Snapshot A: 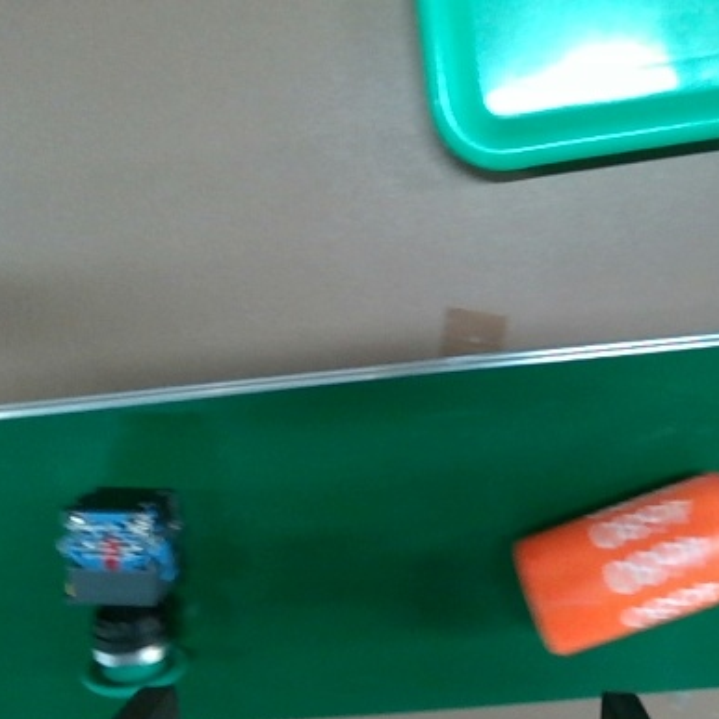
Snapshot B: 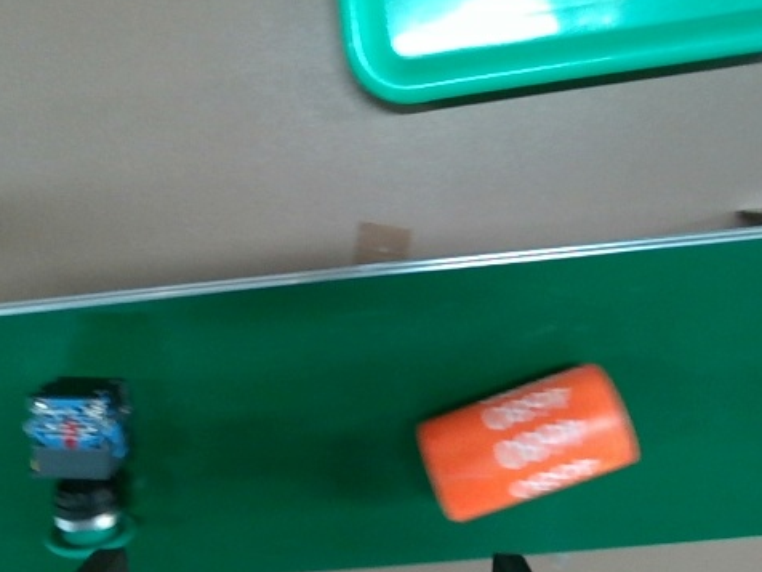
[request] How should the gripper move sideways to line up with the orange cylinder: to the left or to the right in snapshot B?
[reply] right
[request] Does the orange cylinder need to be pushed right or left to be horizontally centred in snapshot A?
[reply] left
